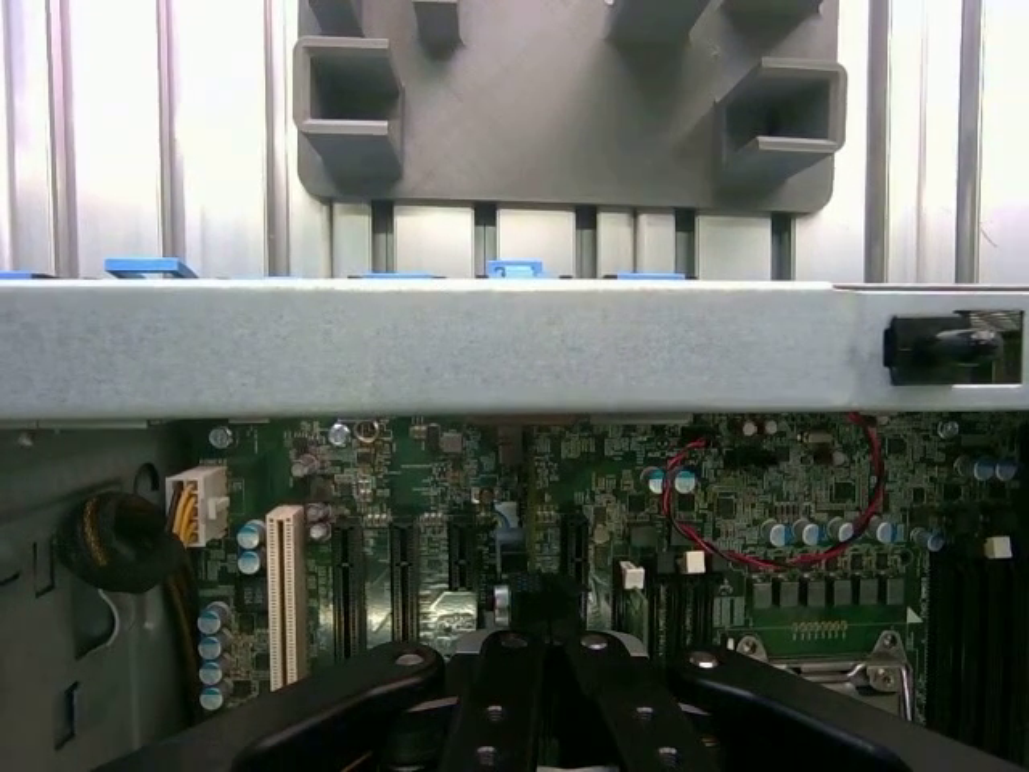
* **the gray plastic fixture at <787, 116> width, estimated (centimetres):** 4.7
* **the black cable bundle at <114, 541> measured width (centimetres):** 2.9
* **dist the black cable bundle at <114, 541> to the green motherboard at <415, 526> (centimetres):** 9.5
